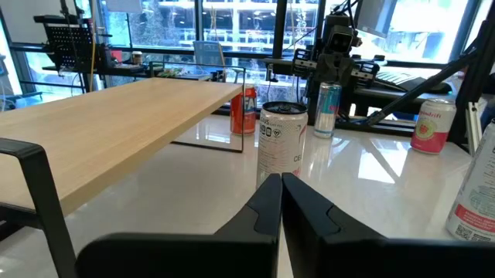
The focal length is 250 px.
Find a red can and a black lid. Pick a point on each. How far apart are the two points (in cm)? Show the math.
Red can: pixel (250, 100), depth ≈ 59.7 cm
Black lid: pixel (281, 107), depth ≈ 29.0 cm
Gap in the image plane ≈ 6.8 cm
Depth gap = 59.7 − 29.0 = 30.7 cm
Straight-line distance = √(gap in the image plane² + depth gap²) = √(6.8² + 30.7²) = 31.4 cm
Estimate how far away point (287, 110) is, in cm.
28.5
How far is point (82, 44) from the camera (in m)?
1.982
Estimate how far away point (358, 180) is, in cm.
45.8
